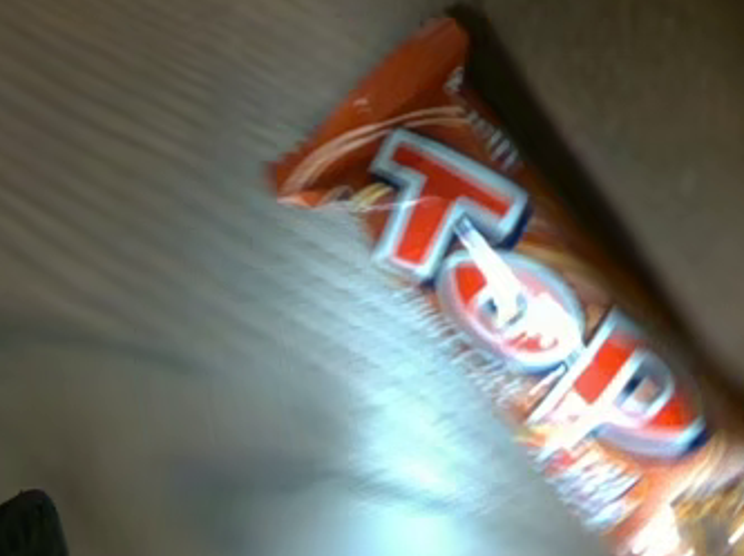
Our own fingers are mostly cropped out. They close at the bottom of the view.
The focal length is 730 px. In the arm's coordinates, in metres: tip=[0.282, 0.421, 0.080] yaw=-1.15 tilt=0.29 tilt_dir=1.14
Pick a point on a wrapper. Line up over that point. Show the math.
Wrapper: at (671, 481)
Spot straight below the gripper: (481, 351)
Error right in the image ≈ 0.045 m
Error up in the image ≈ -0.026 m
Image right, in the arm's axes = (cos(yaw), sin(yaw)) = (cos(-1.15), sin(-1.15)) = (0.408, -0.913)
Image up, in the arm's axes = (-sin(yaw), cos(yaw)) = (0.913, 0.408)
Move = error right × image right + error up × image up = 0.045 × (0.408, -0.913) + (-0.026) × (0.913, 0.408) = (-0.005, -0.052) m
New position = tip + move = (0.282, 0.421) + (-0.005, -0.052) = (0.277, 0.369) m
Length of the move = √((-0.005)² + (-0.052)²) = 0.052 m
Lined up already (within 0.02 m)? 0.052 ≥ 0.02, so no
